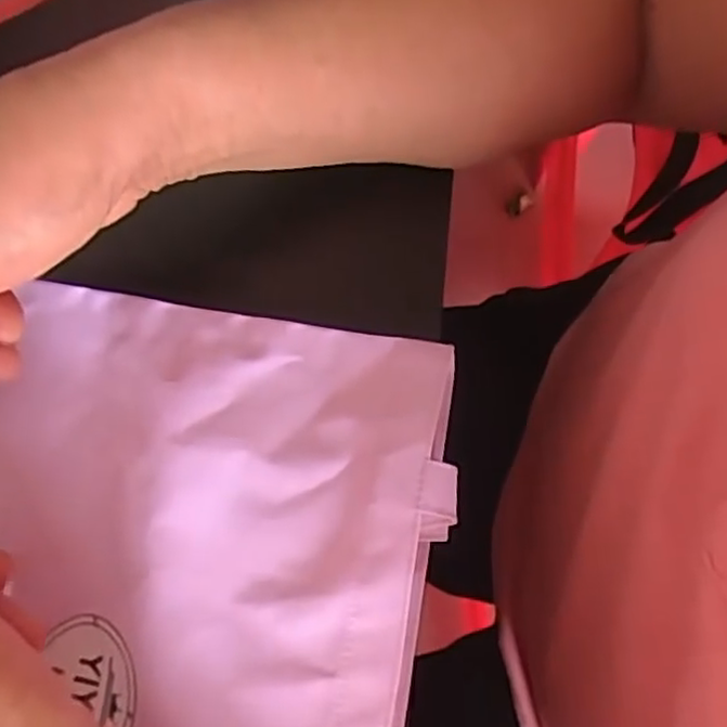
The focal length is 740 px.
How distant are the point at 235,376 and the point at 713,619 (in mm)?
171

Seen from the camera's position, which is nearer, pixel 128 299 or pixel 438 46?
pixel 438 46

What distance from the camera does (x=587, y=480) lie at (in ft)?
0.98

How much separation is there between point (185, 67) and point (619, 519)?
0.21m

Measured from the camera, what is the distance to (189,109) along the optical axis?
22.3 cm

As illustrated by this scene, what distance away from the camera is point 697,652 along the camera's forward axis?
0.21 m

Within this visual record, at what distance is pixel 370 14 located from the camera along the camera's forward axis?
0.24 metres

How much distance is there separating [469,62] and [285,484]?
0.16 metres

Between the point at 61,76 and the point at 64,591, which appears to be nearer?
the point at 61,76

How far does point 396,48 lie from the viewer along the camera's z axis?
0.24 metres

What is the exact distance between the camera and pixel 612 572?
27.3 cm

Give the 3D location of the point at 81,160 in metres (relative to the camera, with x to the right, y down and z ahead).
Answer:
(-0.079, -0.058, 0.209)

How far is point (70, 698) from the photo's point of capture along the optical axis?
0.840ft

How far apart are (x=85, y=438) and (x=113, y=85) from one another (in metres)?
0.13

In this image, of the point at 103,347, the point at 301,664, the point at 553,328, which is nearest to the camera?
the point at 301,664

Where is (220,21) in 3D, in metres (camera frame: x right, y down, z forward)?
(-0.044, -0.106, 0.225)

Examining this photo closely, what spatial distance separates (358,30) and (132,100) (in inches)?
3.08

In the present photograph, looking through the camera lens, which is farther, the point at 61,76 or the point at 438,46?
the point at 438,46

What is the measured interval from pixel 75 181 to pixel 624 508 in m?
0.21

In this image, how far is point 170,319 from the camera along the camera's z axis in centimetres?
28.5

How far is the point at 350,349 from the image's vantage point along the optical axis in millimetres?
273

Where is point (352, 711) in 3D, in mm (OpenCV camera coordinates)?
(-3, 108, 239)

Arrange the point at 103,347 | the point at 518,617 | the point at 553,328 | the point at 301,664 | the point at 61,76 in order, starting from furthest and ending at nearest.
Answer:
the point at 553,328 > the point at 518,617 > the point at 103,347 > the point at 301,664 > the point at 61,76
